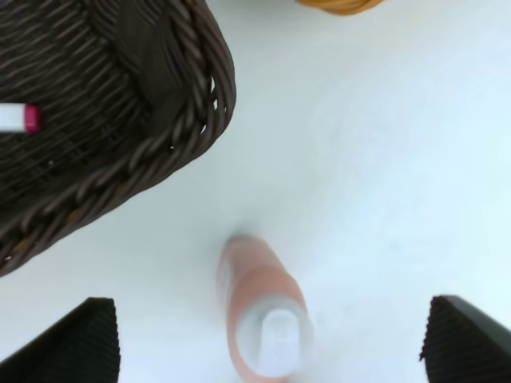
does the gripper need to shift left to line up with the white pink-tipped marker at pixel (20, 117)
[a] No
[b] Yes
[b] Yes
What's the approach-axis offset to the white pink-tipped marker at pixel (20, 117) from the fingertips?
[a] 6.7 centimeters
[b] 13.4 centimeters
[b] 13.4 centimeters
